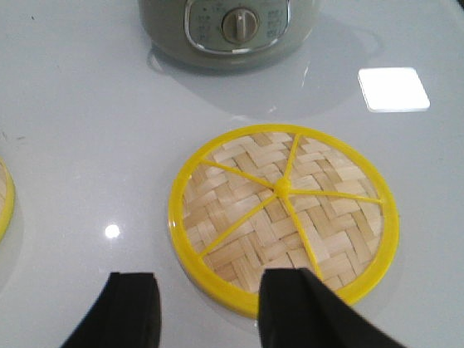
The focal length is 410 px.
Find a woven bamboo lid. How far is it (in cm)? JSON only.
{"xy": [270, 195], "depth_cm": 38.5}
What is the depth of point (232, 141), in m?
0.45
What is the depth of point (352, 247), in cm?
36.5
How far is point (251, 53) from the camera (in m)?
0.50
